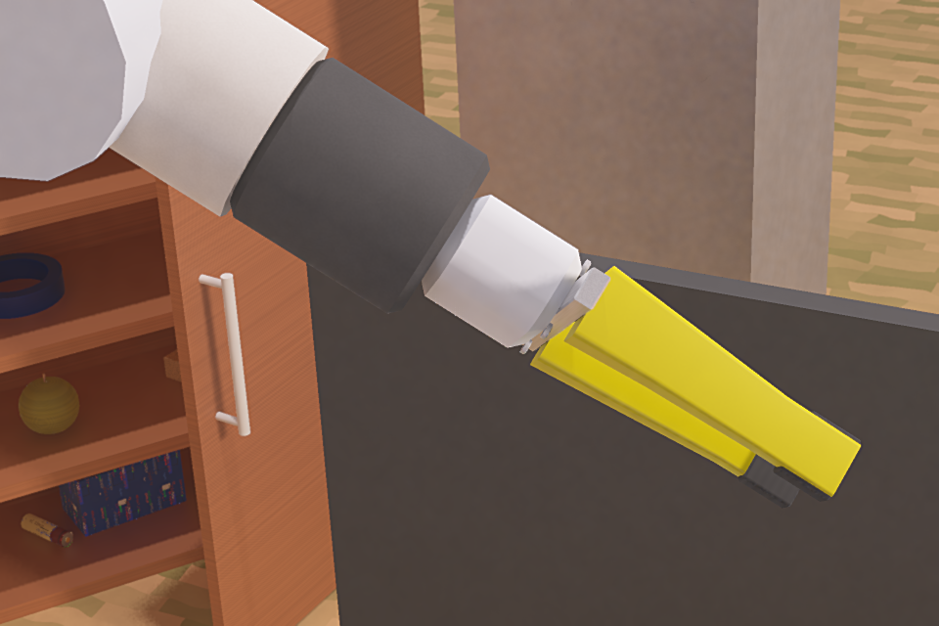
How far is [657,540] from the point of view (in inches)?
50.22

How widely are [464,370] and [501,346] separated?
0.117ft

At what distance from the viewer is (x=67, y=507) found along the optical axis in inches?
88.82

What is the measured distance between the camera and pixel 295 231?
1.839 feet

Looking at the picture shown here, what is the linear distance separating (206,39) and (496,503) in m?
0.803

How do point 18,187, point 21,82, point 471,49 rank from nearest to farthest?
point 21,82
point 471,49
point 18,187

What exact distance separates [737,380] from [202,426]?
1.354 m

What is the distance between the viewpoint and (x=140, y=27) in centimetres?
53.7

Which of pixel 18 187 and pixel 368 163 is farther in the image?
pixel 18 187

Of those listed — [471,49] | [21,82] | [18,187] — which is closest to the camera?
[21,82]

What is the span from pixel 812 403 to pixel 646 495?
0.456ft

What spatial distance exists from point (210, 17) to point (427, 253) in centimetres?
8.9

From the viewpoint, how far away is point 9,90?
21.43 inches

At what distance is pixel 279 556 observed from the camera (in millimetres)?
2032

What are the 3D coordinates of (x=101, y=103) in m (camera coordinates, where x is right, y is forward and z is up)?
(-0.099, 0.537, 0.057)

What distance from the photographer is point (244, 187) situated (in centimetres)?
55.8

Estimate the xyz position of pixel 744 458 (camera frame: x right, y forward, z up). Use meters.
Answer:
(0.083, 0.600, -0.044)

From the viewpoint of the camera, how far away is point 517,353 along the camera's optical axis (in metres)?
1.256

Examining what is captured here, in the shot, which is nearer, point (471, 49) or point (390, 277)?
point (390, 277)

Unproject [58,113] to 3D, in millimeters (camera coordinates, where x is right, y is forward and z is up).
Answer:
(-112, 543, 54)

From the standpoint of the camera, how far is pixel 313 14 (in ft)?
6.147

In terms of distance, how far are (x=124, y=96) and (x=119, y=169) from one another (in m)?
1.506
